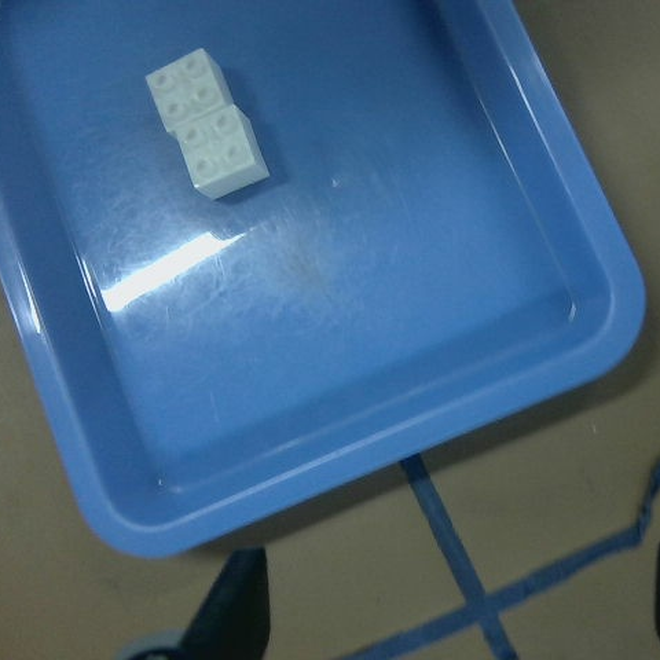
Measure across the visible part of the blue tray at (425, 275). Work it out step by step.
Actual size ≈ 26.6 cm
Opposite edges: (10, 299), (560, 106)
Size in pixels = √((560 - 10)² + (299 - 106)²) = 583 px
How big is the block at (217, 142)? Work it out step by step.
Actual size ≈ 3.7 cm
Opposite edges: (206, 114), (235, 188)
Size in pixels = √((235 - 206)² + (188 - 114)²) = 79 px
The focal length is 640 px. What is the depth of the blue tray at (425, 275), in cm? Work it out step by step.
Depth = focal length × actual size / size in pixels = 640 × 26.6 / 583 = 29.2 cm
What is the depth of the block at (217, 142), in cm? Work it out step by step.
Depth = focal length × actual size / size in pixels = 640 × 3.7 / 79 = 30.0 cm
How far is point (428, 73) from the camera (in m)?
0.313
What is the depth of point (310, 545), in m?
0.299
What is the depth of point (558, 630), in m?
0.282
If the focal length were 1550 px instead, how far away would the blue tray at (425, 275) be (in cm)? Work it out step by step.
Depth = focal length × actual size / size in pixels = 1550 × 26.6 / 583 = 70.7 cm
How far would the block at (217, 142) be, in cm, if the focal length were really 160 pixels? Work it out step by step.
Depth = focal length × actual size / size in pixels = 160 × 3.7 / 79 = 7.5 cm
